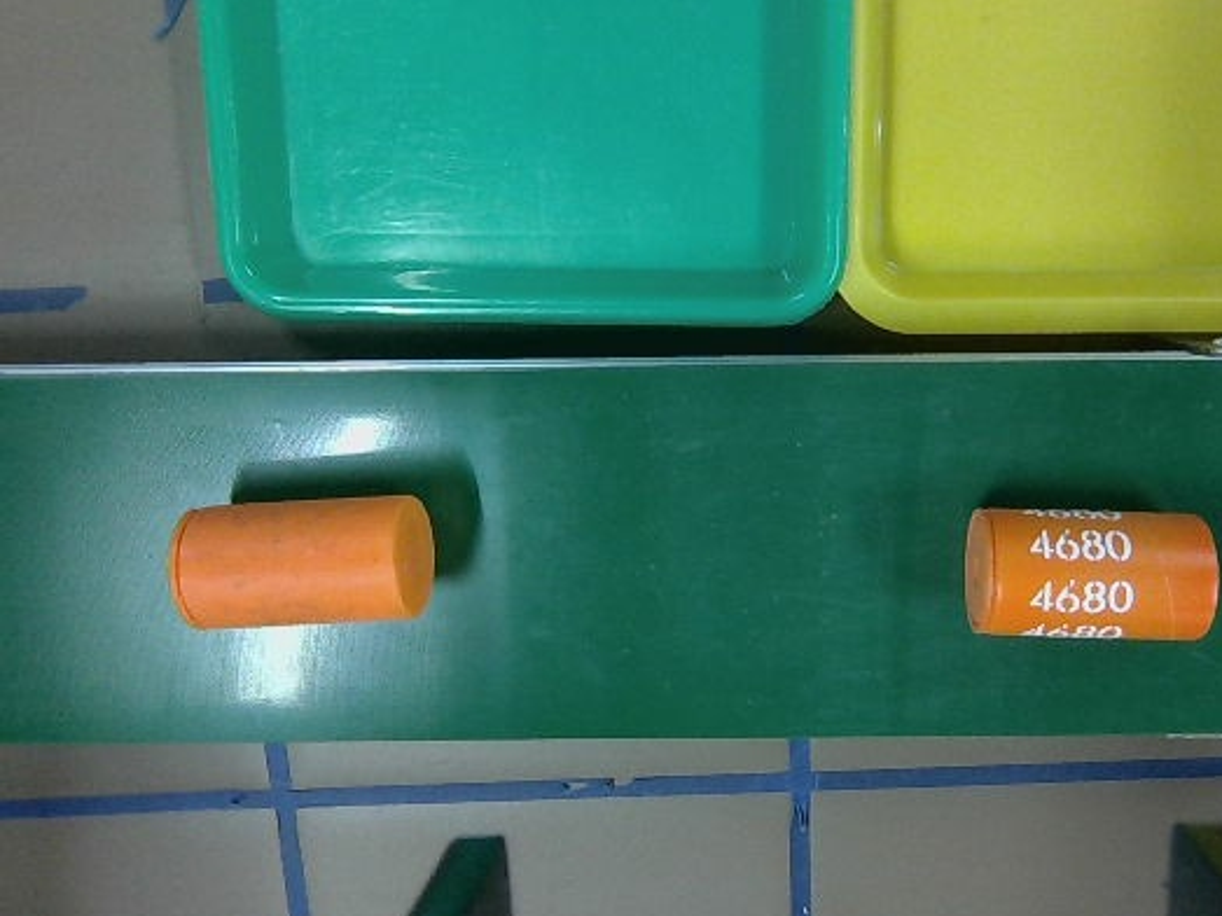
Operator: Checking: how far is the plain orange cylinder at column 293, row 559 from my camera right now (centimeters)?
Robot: The camera is separated from the plain orange cylinder at column 293, row 559 by 38.7 cm.
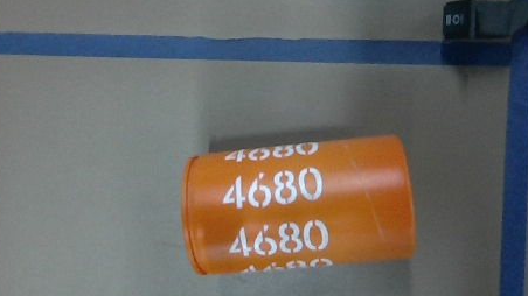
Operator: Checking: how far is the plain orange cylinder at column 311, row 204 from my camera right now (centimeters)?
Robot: The camera is separated from the plain orange cylinder at column 311, row 204 by 18.5 cm.
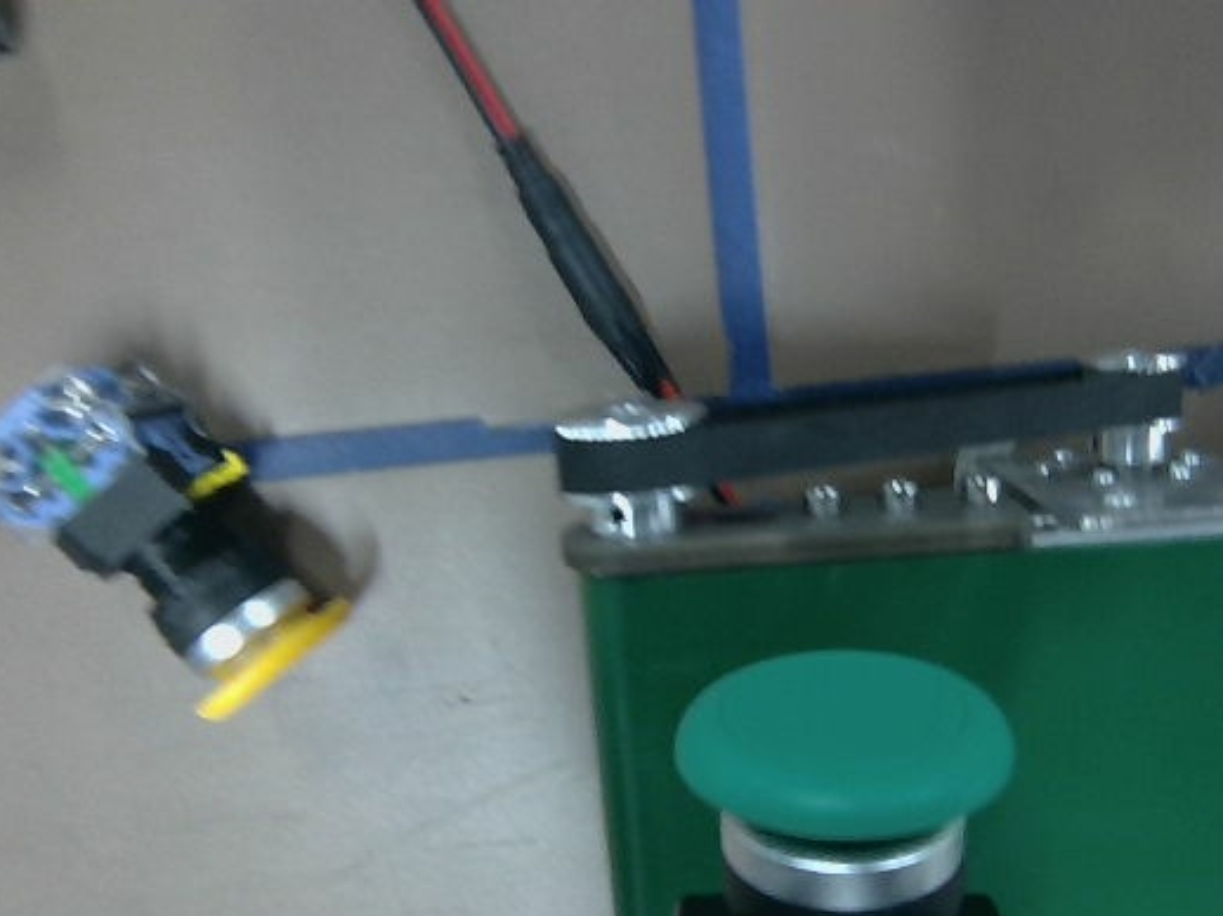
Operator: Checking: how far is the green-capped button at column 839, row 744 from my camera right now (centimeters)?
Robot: The camera is separated from the green-capped button at column 839, row 744 by 14.2 cm.
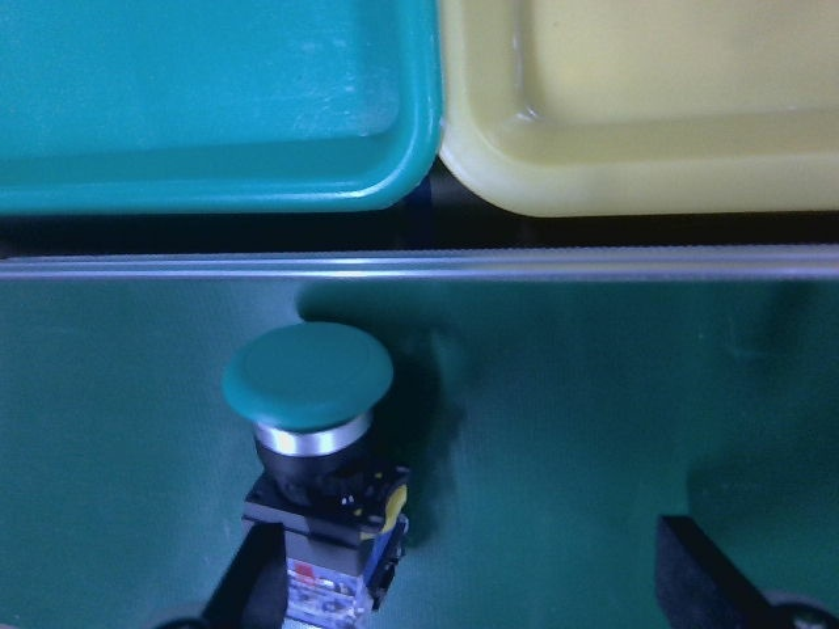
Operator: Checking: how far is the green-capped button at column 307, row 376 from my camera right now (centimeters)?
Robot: The camera is separated from the green-capped button at column 307, row 376 by 14.5 cm.
